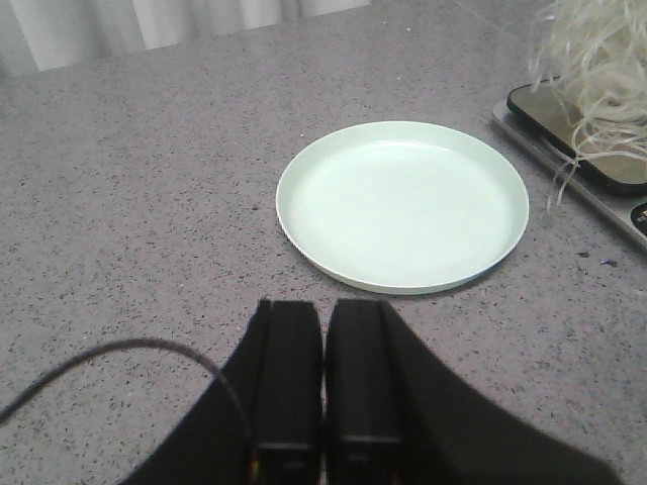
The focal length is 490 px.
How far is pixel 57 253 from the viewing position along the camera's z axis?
0.375 meters

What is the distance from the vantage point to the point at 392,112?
491 mm

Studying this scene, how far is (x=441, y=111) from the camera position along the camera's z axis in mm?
487

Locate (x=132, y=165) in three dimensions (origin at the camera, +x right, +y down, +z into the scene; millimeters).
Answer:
(-173, -50, 450)

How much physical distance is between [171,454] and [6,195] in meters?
0.445

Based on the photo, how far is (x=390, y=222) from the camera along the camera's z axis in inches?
14.74

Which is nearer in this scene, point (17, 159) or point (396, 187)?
point (396, 187)

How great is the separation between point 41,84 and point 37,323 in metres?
0.360

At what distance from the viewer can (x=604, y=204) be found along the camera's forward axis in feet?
1.166

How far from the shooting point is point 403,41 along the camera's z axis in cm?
60.3

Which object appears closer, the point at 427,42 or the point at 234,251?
the point at 234,251

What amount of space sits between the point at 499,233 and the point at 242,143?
0.244m

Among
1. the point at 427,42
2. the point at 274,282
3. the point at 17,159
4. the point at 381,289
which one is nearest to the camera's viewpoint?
the point at 381,289

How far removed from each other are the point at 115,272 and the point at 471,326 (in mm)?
247

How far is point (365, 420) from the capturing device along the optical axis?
0.080 metres

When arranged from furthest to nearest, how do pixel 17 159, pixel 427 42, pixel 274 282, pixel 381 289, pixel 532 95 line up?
pixel 427 42
pixel 17 159
pixel 532 95
pixel 274 282
pixel 381 289

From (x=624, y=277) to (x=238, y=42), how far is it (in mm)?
502

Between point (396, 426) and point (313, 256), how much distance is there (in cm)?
26.4

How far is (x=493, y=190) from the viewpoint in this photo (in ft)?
1.281

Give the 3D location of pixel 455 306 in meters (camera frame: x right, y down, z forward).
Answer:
(0.084, 0.055, 0.318)

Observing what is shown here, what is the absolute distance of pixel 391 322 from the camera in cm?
10.3

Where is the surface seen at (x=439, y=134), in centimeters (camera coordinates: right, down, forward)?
(10.0, -7.4, 43.3)
